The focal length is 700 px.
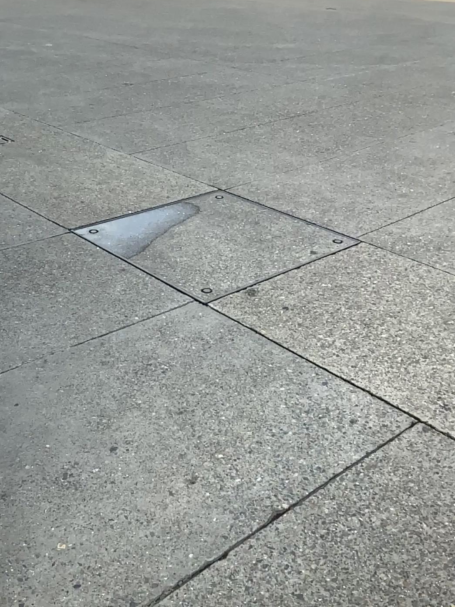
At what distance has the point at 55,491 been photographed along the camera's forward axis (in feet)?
6.94

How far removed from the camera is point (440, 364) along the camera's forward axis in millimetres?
2887

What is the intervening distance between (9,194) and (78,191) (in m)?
0.44

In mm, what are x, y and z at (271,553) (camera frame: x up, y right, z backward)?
(-694, 120, -1930)

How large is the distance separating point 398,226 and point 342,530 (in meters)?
2.58

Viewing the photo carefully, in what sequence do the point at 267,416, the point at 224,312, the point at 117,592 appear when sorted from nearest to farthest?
the point at 117,592 → the point at 267,416 → the point at 224,312

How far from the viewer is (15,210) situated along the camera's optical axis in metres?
4.27

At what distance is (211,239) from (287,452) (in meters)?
1.87

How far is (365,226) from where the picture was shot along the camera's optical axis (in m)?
4.22

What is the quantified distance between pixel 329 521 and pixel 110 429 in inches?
32.0

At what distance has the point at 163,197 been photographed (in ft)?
14.9

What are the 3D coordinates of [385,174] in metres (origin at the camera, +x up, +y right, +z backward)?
(0.92, 1.13, -5.06)

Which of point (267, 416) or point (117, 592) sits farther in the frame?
point (267, 416)

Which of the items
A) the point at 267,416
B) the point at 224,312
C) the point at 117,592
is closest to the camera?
the point at 117,592

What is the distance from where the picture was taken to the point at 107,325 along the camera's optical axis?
3.06 m

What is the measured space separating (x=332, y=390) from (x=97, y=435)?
908mm

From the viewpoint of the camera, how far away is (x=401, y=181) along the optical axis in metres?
4.94

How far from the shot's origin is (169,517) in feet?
6.71

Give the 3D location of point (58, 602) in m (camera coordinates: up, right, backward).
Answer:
(-0.76, -0.43, -1.75)

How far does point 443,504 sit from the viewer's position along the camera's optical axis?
83.8 inches

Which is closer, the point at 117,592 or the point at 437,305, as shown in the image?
the point at 117,592

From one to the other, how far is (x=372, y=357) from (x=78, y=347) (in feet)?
4.00
